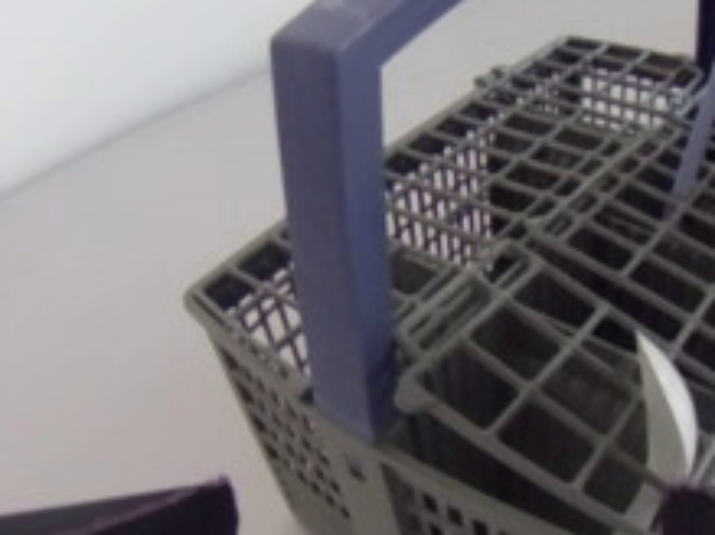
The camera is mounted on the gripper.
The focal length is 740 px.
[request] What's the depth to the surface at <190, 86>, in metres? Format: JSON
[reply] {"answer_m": 0.615}
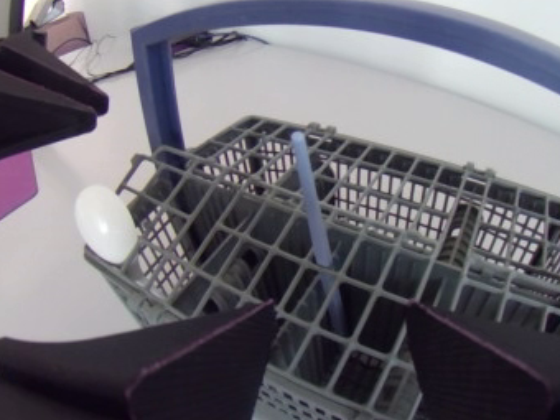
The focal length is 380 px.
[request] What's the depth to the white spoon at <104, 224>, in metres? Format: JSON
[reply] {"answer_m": 0.149}
